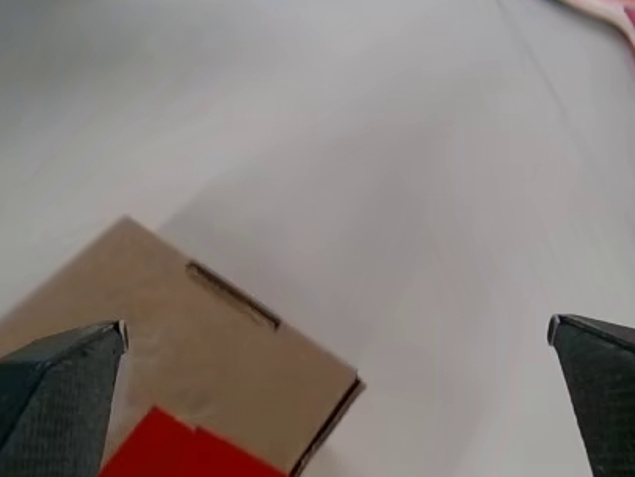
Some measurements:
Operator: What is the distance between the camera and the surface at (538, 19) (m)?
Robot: approx. 0.430m
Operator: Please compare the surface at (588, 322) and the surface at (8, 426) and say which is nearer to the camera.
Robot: the surface at (8, 426)
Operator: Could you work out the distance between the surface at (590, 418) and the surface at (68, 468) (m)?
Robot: approx. 0.073m
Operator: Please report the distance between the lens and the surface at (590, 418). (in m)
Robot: approx. 0.089m
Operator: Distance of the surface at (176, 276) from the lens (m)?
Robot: approx. 0.187m
